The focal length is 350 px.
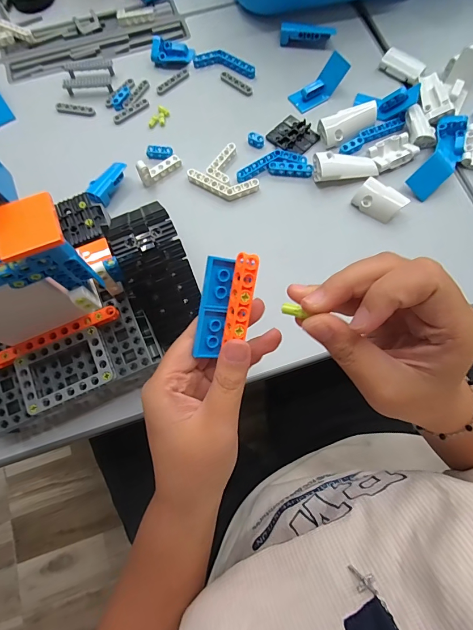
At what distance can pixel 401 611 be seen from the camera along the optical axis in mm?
186

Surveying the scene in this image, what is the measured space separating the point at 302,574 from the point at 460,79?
52.8cm

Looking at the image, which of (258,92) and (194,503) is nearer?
(194,503)

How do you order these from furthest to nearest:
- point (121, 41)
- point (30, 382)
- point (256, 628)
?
point (121, 41), point (30, 382), point (256, 628)

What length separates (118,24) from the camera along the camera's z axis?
0.468 m

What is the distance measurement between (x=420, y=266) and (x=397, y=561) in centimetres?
17.8

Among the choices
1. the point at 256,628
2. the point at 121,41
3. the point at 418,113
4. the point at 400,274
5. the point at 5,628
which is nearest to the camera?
the point at 400,274

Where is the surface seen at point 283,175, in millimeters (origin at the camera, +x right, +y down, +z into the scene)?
(54, -159, 398)

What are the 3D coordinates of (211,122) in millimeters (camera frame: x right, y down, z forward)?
(-30, -232, 423)

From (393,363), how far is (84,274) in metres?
0.187

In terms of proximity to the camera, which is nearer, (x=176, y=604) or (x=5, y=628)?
(x=176, y=604)

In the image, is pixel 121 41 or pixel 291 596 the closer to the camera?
pixel 291 596

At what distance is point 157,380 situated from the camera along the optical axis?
0.206m

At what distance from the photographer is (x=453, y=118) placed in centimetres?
39.6

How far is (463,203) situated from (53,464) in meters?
0.993

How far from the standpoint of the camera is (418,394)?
17.6 cm

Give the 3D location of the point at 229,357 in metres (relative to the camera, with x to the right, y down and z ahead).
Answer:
(-0.004, 0.024, 0.196)

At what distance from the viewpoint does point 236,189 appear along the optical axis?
0.383 m

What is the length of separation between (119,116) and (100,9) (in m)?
0.181

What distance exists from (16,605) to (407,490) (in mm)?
975

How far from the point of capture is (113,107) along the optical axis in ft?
1.390

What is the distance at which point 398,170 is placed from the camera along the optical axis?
39.5 cm

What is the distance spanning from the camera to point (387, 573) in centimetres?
20.7
